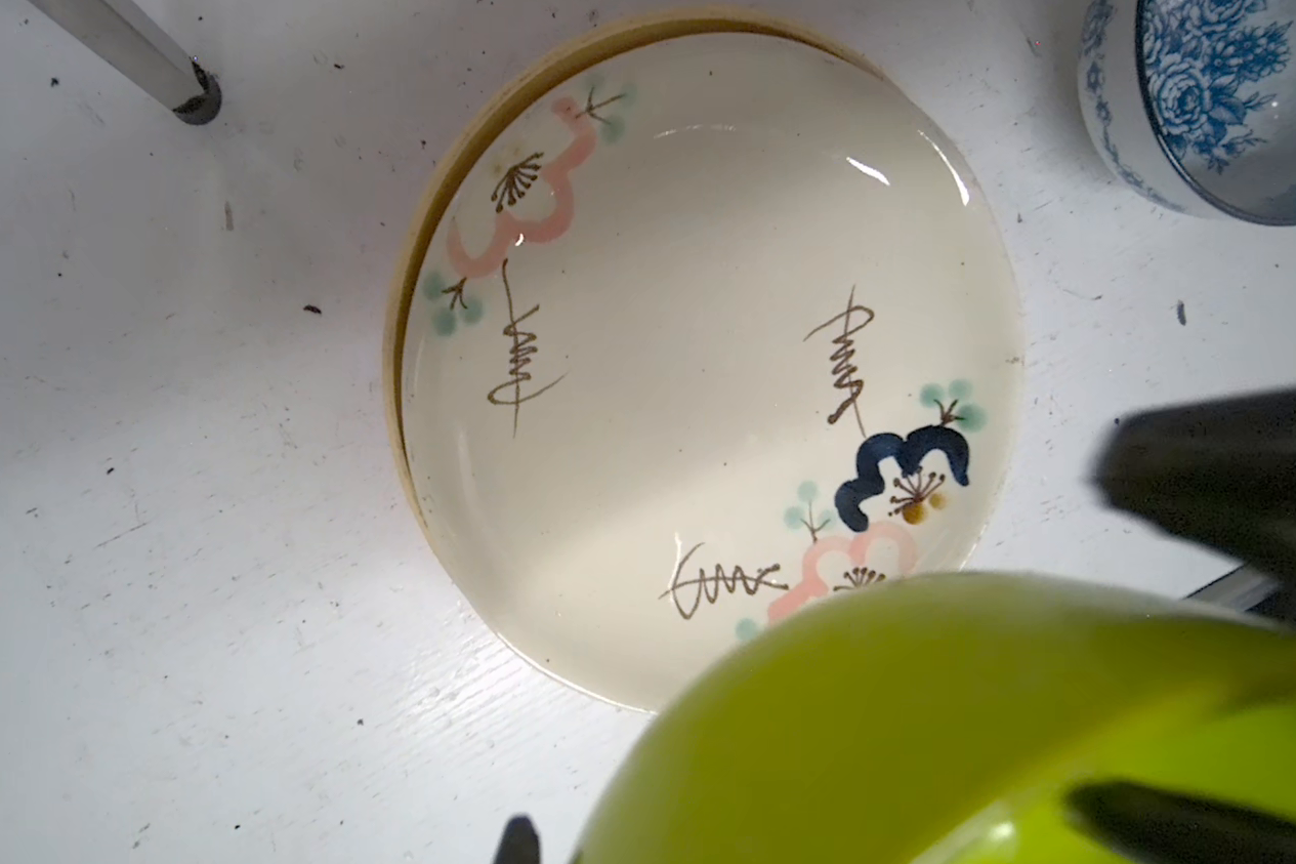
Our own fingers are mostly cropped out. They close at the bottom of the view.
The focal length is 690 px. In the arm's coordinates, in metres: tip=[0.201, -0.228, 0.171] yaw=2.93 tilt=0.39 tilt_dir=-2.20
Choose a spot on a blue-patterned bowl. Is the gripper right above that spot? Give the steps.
Blue-patterned bowl: pixel (1269, 33)
Spot straight below the gripper: (494, 575)
Error right in the picture ≈ 0.288 m
Error up in the picture ≈ 0.174 m
Picture right, in the arm's axes = (cos(yaw), sin(yaw)) = (cos(2.93), sin(2.93)) = (-0.978, 0.210)
Picture up, in the arm's axes = (-sin(yaw), cos(yaw)) = (-0.210, -0.978)
Move = error right · picture right + error up · picture up = 0.288 · (-0.978, 0.210) + 0.174 · (-0.210, -0.978) = (-0.318, -0.110) m
Target = tip + move = (0.201, -0.228) + (-0.318, -0.110) = (-0.117, -0.338) m
Distance to move = √((-0.318)² + (-0.110)²) = 0.336 m
Lined up (within 0.02 m)? 0.336 ≥ 0.02, so no
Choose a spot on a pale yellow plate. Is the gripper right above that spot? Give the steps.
Pale yellow plate: pixel (404, 299)
Spot straight below the gripper: (494, 575)
Error right in the picture ≈ -0.025 m
Error up in the picture ≈ 0.079 m
Picture right, in the arm's axes = (cos(yaw), sin(yaw)) = (cos(2.93), sin(2.93)) = (-0.978, 0.210)
Picture up, in the arm's axes = (-sin(yaw), cos(yaw)) = (-0.210, -0.978)
Move = error right · picture right + error up · picture up = -0.025 · (-0.978, 0.210) + 0.079 · (-0.210, -0.978) = (0.008, -0.083) m
Target = tip + move = (0.201, -0.228) + (0.008, -0.083) = (0.209, -0.311) m
Distance to move = √(0.008² + (-0.083)²) = 0.083 m
Lined up (within 0.02 m)? 0.083 ≥ 0.02, so no
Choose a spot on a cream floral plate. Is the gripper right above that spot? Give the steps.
Cream floral plate: pixel (706, 332)
Spot straight below the gripper: (494, 575)
Error right in the picture ≈ 0.072 m
Error up in the picture ≈ 0.072 m
Picture right, in the arm's axes = (cos(yaw), sin(yaw)) = (cos(2.93), sin(2.93)) = (-0.978, 0.210)
Picture up, in the arm's axes = (-sin(yaw), cos(yaw)) = (-0.210, -0.978)
Move = error right · picture right + error up · picture up = 0.072 · (-0.978, 0.210) + 0.072 · (-0.210, -0.978) = (-0.086, -0.055) m
Target = tip + move = (0.201, -0.228) + (-0.086, -0.055) = (0.115, -0.283) m
Distance to move = √((-0.086)² + (-0.055)²) = 0.102 m
Lined up (within 0.02 m)? 0.102 ≥ 0.02, so no
